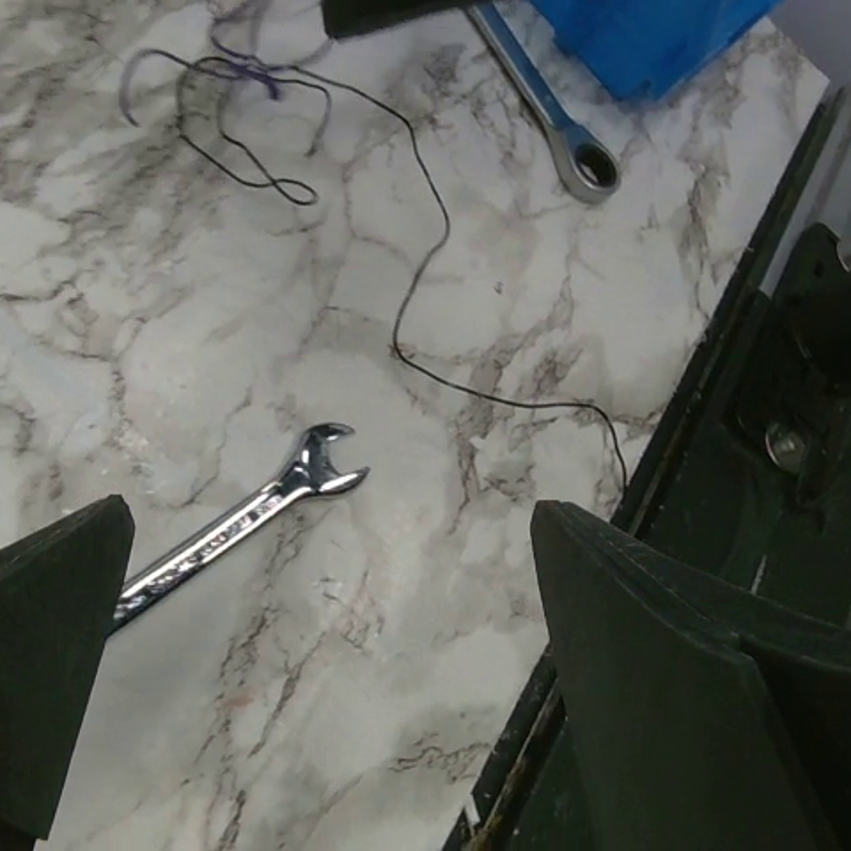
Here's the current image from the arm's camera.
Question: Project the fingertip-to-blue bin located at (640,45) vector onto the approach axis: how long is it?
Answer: 13.6 inches.

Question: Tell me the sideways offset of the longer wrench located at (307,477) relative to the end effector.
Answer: Left by 0.6 inches.

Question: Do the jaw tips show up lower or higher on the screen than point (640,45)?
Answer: Lower.

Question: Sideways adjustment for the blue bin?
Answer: Right by 6.5 inches.

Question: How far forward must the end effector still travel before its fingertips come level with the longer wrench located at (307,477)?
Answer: 3.0 inches.

